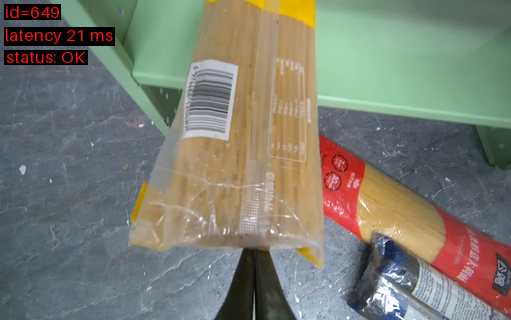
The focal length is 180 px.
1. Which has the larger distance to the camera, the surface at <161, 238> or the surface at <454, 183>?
The surface at <454, 183>, I'd say.
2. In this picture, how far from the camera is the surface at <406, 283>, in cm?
It's about 18.6 cm away.
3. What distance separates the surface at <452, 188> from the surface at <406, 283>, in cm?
It's about 17.9 cm.
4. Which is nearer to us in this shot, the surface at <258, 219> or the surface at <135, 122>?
The surface at <258, 219> is in front.
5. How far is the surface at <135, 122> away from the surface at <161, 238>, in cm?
About 22.0 cm.
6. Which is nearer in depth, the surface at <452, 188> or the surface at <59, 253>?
The surface at <59, 253> is nearer the lens.
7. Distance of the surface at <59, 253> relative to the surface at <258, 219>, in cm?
My estimate is 24.4 cm.
